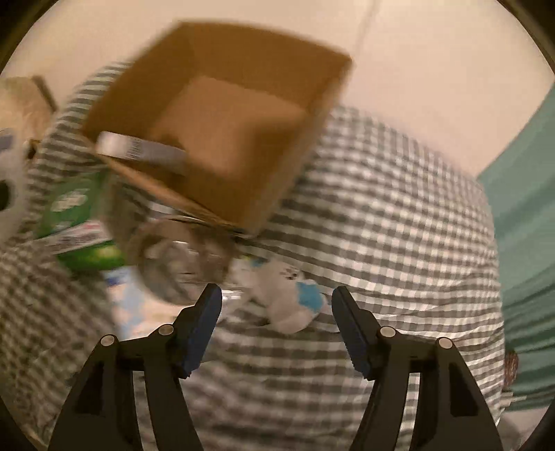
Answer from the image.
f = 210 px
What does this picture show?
Two black gripper fingers reach toward a small orange, white and blue object on a black-and-white checked cloth, with an open brown box, a roll of tape and a green box nearby.

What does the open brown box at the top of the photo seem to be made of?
Cardboard

what depth is the spot at [231, 373] at
14.5cm

How far from the camera would you say the grey-checked cloth @ [382, 208] is?
21.5cm

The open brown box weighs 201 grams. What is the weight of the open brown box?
The open brown box weighs 201 grams.

Give the depth of the spot at [335, 236] relative to the camera.
21.1cm

Is the camera more than 36cm away from the spot at [247, 365]?
no

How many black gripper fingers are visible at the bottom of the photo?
Two

